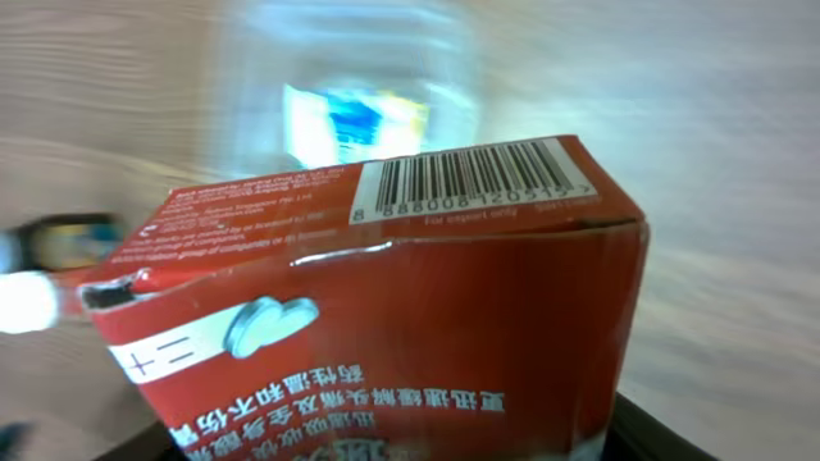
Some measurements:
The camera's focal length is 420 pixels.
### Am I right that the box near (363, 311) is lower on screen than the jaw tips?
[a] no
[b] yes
a

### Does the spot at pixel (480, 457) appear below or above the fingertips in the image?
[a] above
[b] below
b

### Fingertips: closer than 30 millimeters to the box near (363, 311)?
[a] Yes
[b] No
b

